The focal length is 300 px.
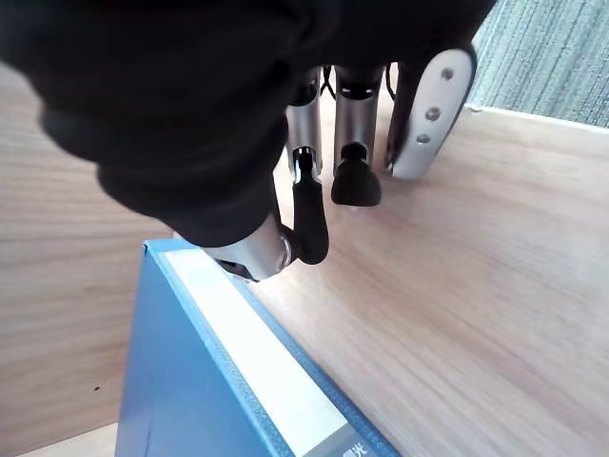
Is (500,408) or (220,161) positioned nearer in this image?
(220,161)

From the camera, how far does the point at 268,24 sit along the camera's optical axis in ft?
0.155

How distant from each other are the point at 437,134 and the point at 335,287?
82mm

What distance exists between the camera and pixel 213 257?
89 mm

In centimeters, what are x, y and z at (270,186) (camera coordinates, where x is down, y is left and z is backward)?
(-1.4, 0.5, -7.6)

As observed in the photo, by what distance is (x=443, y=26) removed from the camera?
0.068 meters

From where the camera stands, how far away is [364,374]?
0.135 m

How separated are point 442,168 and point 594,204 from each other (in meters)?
0.042

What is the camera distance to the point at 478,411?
0.101 metres

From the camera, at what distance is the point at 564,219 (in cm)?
8.3

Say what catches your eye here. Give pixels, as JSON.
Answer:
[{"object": "blue folder", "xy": [220, 381]}]

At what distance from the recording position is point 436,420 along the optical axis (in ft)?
0.367

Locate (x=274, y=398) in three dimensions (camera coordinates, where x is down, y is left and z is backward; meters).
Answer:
(0.069, 0.007, -0.134)

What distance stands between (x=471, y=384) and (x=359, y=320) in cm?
4.8

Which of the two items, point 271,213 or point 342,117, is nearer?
point 271,213

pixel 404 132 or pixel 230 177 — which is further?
pixel 404 132

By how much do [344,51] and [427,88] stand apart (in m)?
0.026

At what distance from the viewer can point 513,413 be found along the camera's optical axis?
0.306 feet
